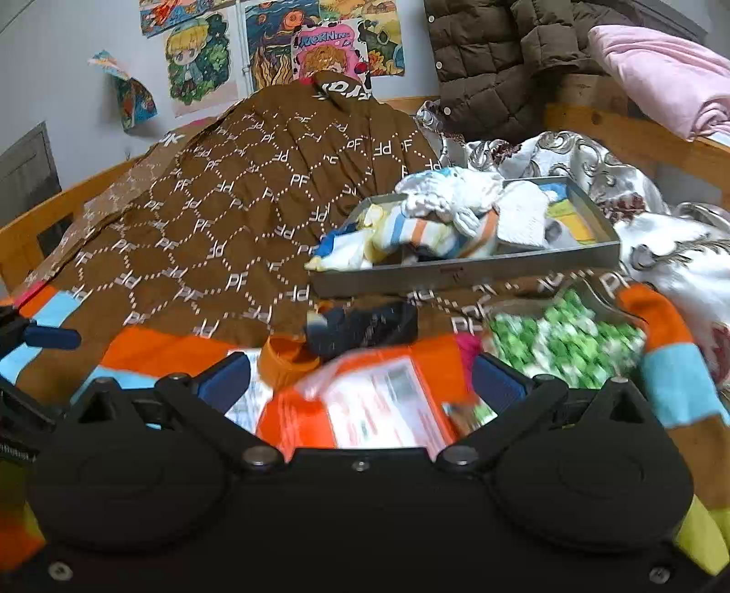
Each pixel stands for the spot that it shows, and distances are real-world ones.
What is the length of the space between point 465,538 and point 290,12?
146.2cm

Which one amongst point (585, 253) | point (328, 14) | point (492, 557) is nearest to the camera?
point (492, 557)

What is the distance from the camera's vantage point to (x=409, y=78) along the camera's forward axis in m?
1.11

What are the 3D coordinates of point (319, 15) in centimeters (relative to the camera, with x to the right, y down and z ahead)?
(-19.8, -104.7, 95.8)

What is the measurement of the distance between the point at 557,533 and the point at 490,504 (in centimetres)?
1.3

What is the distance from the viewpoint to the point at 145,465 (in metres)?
0.05

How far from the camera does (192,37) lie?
0.94 m

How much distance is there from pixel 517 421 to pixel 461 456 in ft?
0.07

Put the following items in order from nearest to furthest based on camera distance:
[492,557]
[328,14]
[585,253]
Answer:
[492,557]
[585,253]
[328,14]

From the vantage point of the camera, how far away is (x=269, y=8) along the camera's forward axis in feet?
3.02

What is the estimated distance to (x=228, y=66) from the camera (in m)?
1.03

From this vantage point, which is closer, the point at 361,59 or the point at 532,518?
the point at 532,518

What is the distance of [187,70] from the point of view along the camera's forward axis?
100.6 centimetres

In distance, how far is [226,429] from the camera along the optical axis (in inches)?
2.56

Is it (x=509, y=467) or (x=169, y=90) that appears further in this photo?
(x=169, y=90)

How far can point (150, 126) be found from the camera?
3.585 ft

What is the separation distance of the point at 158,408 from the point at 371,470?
0.06m

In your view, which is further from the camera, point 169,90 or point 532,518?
point 169,90

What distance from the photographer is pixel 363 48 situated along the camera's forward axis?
3.419 feet

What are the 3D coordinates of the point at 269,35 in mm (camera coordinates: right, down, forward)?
(-390, -982, 983)

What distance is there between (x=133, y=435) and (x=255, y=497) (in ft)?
0.10

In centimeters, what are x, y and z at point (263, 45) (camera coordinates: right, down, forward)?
(-41.3, -94.5, 100.3)

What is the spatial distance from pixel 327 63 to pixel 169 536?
1.38m
